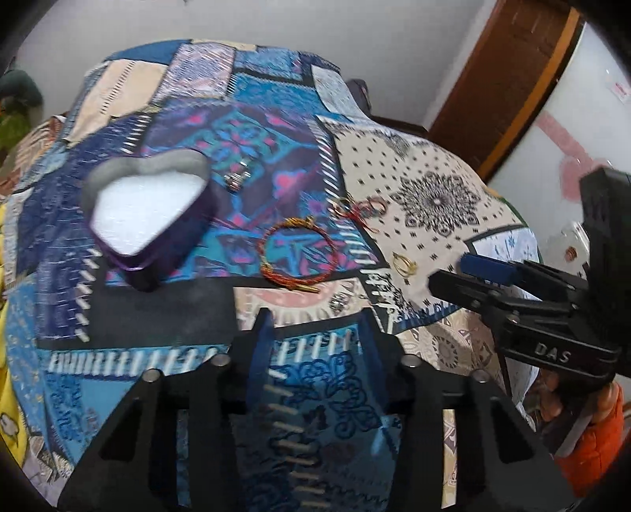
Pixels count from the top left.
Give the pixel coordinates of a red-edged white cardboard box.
no red-edged white cardboard box in this image
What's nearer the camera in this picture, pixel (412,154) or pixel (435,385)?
pixel (435,385)
